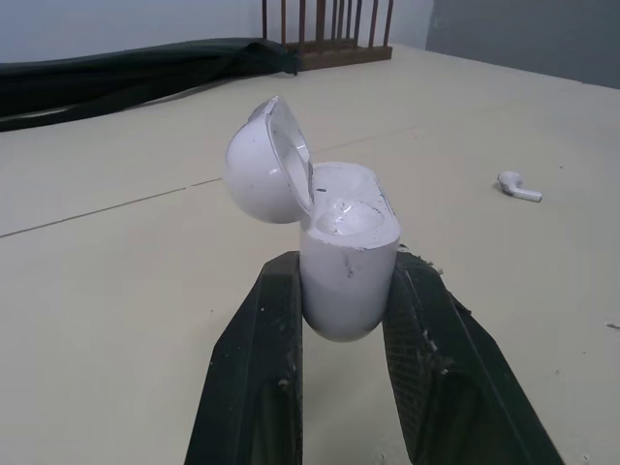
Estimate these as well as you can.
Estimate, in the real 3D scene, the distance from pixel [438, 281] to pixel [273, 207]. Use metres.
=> 0.035m.
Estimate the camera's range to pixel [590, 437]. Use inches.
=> 4.8in.
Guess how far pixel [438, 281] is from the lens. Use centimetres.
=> 7.5cm.
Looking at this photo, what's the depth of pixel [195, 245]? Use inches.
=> 8.3in.
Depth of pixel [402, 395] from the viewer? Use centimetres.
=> 7.2cm.
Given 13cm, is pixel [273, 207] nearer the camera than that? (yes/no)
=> Yes.
